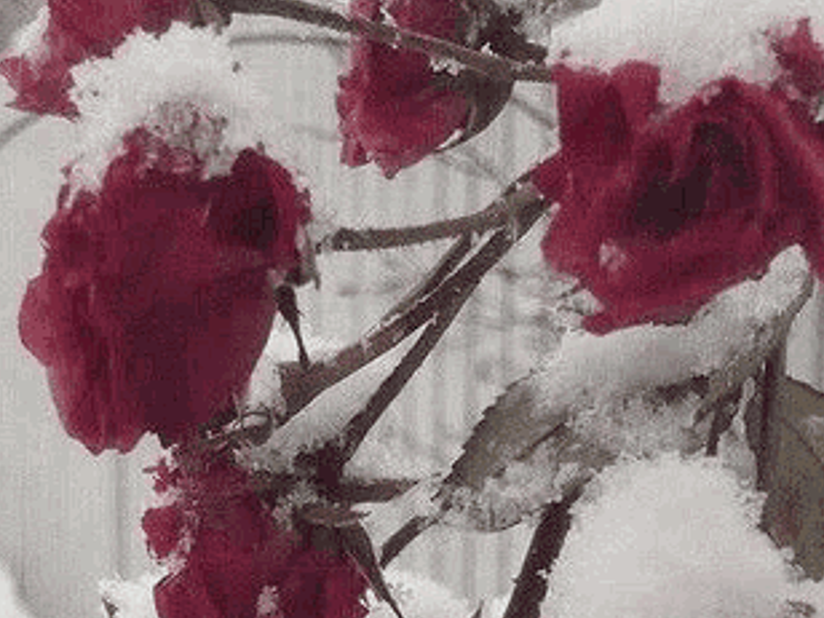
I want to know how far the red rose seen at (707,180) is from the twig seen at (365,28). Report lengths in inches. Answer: 4 in
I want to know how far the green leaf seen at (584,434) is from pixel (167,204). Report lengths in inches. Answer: 3 in
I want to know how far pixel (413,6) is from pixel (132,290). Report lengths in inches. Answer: 6 in
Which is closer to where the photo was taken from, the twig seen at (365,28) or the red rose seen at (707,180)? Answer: It's the red rose.
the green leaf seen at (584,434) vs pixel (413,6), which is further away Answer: Pixel (413,6).
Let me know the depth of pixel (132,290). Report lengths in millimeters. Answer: Close to 515 mm.
